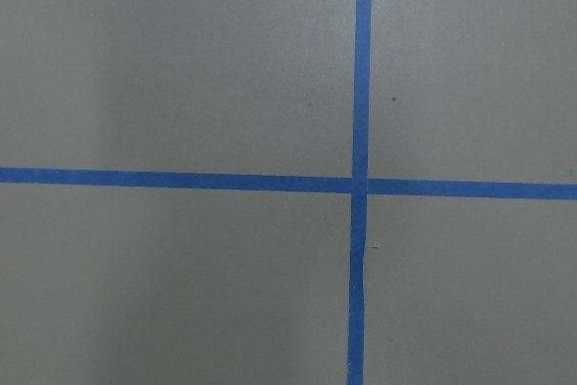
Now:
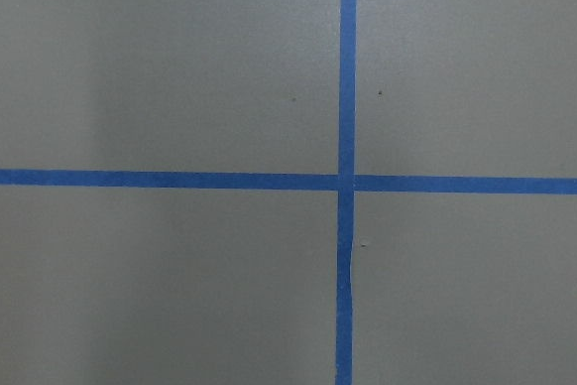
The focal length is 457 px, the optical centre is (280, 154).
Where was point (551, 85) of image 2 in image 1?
[561, 94]
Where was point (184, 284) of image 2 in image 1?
[201, 282]
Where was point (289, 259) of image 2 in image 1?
[303, 259]
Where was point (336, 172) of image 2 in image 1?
[350, 175]
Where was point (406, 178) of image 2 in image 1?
[418, 182]
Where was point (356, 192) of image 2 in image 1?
[369, 196]
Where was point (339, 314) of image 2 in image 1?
[351, 313]
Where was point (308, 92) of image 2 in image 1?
[324, 97]
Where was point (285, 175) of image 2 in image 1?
[300, 177]
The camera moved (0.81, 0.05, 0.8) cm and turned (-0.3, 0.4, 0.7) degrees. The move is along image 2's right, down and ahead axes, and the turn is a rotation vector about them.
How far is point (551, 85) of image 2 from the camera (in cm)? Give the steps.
Same point in image 1: (561, 94)
Lens distortion: small
Without the rotation = (561, 94) rotated by (0.3, -0.4, -0.7) degrees = (556, 88)
Parallax in x = 556 - 551 = 5 px, too small to triangulate
Estimated depth ≈ 28.9 cm
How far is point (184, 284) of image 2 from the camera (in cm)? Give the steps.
Same point in image 1: (201, 282)
Lens distortion: small
Without the rotation = (201, 282) rotated by (0.3, -0.4, -0.7) degrees = (199, 281)
Parallax in x = 199 - 184 = 15 px
Pixels from centre = 199 - 280 = -81 px
Depth = (focal length * move right - pixels from centre * move ahead) / parallax = (457 * 0.81 - (-81) * 0.8) / 15 = (370.17 - (-64.8)) / 15 = 434.97 / 15 = 29.0 cm
